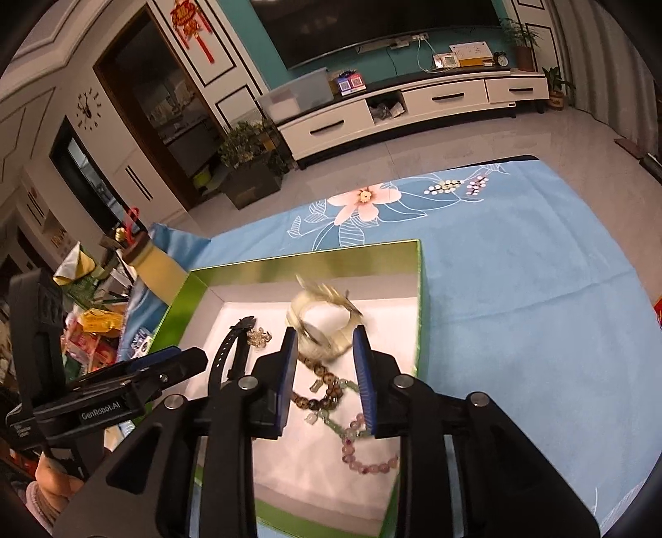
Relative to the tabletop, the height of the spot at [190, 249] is 26 mm.
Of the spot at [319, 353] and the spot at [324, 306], the spot at [324, 306] is higher.
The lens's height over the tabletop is 202 mm.
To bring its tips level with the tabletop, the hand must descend 91 mm.
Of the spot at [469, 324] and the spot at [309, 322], the spot at [309, 322] is higher.
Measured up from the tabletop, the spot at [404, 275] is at 36 mm.
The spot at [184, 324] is 39 mm above the tabletop.
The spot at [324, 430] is 0 mm above the tabletop.
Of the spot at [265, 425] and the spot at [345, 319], the spot at [265, 425] is higher.
